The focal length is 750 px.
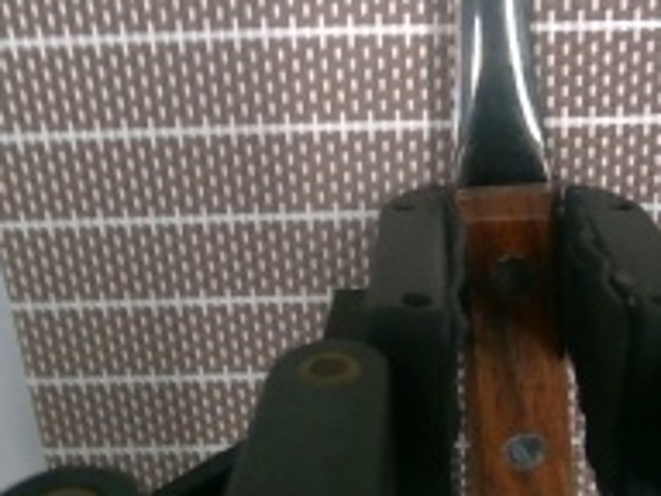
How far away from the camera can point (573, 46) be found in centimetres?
9.5

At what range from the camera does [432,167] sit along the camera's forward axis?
4.01 inches

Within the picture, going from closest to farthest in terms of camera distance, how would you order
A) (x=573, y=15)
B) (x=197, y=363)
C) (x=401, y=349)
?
(x=401, y=349), (x=573, y=15), (x=197, y=363)

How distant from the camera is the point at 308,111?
0.338 feet

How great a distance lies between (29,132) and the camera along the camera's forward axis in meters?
0.110

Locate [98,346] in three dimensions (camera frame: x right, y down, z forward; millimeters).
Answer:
(-35, 15, 121)

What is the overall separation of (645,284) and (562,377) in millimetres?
20

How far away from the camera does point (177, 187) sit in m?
0.110

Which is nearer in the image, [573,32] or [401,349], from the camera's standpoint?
[401,349]

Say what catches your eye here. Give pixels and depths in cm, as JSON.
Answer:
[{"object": "fork handle", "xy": [514, 425], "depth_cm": 8.8}]

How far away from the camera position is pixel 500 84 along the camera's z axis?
0.296 ft

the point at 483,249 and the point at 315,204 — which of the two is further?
the point at 315,204

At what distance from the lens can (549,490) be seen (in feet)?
0.295

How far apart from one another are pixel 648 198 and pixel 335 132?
45 millimetres

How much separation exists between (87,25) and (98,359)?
5.0cm

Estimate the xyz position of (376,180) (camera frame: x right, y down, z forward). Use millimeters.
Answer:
(7, -9, 105)

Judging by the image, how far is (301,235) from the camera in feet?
0.359

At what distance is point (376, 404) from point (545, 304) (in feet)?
0.097
